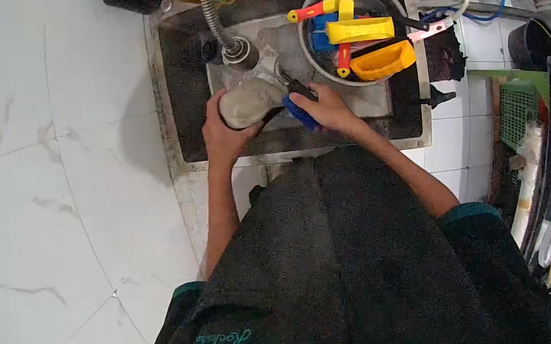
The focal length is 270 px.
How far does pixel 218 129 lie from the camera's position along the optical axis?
464 millimetres

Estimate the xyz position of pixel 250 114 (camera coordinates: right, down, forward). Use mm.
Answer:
(-45, -104, 473)

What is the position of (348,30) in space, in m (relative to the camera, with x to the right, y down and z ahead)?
(0.119, -0.223, 0.368)

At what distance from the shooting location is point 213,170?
468 mm

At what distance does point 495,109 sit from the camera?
996 mm

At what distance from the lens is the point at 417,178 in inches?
13.32

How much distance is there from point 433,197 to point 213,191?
1.186 ft

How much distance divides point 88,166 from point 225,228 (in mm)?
266

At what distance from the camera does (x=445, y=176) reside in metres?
1.224

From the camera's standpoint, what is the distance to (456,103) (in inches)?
42.60

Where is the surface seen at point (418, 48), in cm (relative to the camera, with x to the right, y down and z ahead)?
(28.8, -23.8, 42.8)

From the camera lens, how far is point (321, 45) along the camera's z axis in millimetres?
452

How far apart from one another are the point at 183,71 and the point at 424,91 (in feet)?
1.943

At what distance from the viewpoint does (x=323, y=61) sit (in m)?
0.461

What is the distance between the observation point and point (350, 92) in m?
0.765
